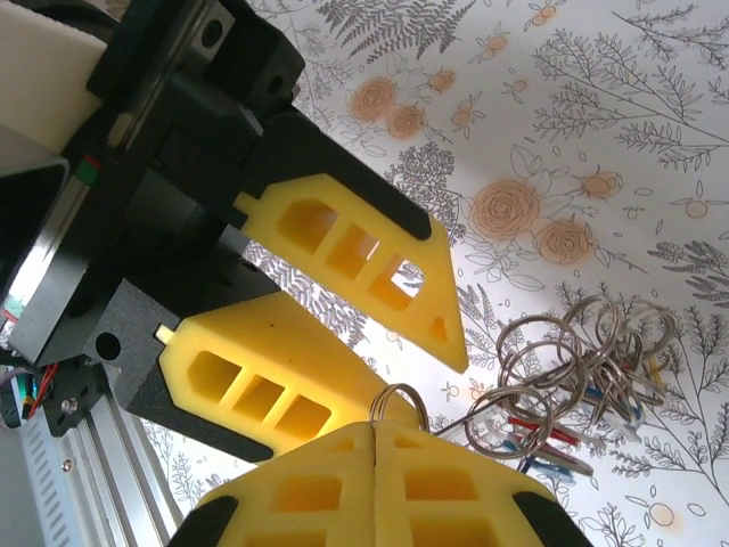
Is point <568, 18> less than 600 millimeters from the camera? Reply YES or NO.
YES
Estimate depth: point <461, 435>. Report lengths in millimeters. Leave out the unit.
247
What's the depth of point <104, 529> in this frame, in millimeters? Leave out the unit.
347
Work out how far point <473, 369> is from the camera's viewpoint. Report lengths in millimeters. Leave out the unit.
255
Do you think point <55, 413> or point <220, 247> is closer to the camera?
point <220, 247>
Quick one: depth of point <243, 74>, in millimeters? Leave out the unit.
110
